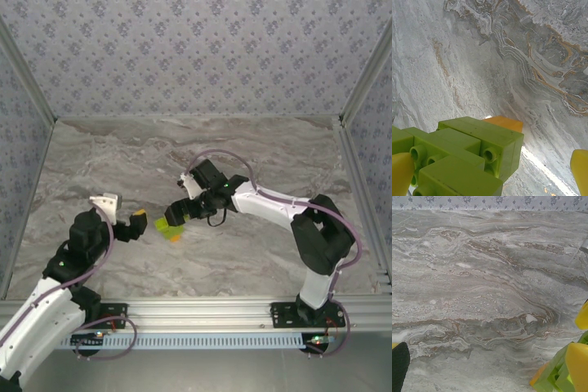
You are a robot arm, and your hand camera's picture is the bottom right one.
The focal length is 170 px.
[request] Up-down offset from the TCP line to the carrot at column 555, row 377, per the wrist camera? Round it. Spell it out.
[reply] down by seven centimetres
[request] If the gripper moves 7 centimetres in the direction it points, is it still short of the carrot at column 555, row 377, or not?
[reply] no
[request] sideways move needed to align with the carrot at column 555, row 377? Round it. Spell it out.
[reply] right by six centimetres
